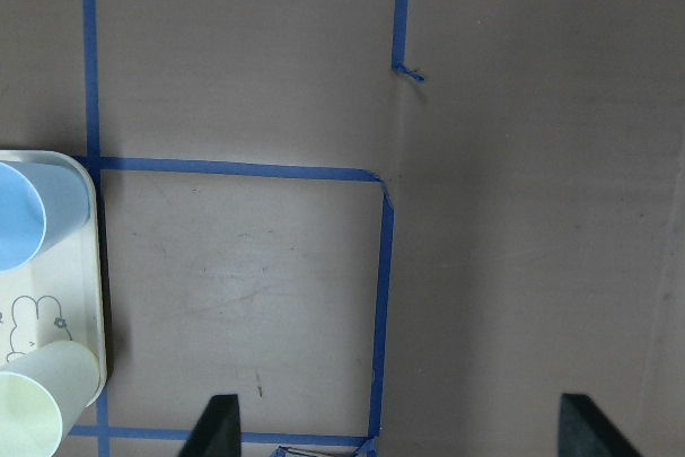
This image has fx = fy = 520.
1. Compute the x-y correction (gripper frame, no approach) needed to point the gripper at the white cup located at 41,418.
left: 0.282 metres, then down: 0.140 metres
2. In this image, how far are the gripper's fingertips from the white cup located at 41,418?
0.405 metres
